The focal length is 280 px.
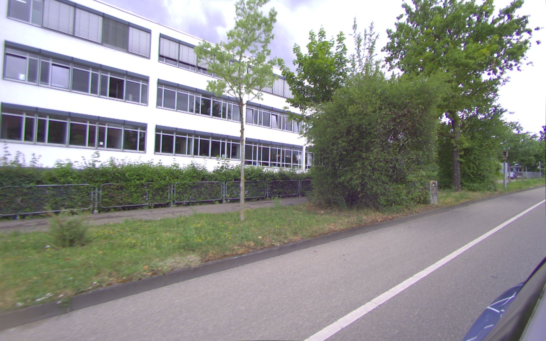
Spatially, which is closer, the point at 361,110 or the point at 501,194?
the point at 361,110

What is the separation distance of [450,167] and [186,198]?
18.1 m

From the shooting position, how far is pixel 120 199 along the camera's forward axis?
32.5 ft

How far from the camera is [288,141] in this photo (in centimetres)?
3245

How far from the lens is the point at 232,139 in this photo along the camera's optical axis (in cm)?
2946

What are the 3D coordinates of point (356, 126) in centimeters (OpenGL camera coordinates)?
(252, 115, -819)

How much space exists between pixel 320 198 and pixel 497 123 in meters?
15.3

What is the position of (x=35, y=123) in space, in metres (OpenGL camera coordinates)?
(-18.55, 3.37, -22.35)

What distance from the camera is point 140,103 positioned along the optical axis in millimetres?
22260

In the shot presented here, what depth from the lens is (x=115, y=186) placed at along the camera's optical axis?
969 centimetres

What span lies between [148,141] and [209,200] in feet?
42.4

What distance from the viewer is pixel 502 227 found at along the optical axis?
745cm

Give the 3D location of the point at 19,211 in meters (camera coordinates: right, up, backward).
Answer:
(-7.14, -1.23, -8.07)

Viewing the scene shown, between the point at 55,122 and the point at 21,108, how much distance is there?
15.0 ft

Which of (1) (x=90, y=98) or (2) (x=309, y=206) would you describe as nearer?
(2) (x=309, y=206)

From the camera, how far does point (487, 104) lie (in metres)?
17.7

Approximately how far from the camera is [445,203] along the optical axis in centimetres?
1133

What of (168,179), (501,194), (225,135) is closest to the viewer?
(168,179)

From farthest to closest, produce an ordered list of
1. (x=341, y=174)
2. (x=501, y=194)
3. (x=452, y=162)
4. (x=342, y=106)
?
1. (x=452, y=162)
2. (x=501, y=194)
3. (x=341, y=174)
4. (x=342, y=106)

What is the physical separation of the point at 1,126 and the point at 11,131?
373 centimetres

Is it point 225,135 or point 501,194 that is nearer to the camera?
point 501,194

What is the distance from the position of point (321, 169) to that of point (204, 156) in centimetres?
1807

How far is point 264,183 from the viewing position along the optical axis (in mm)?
14153
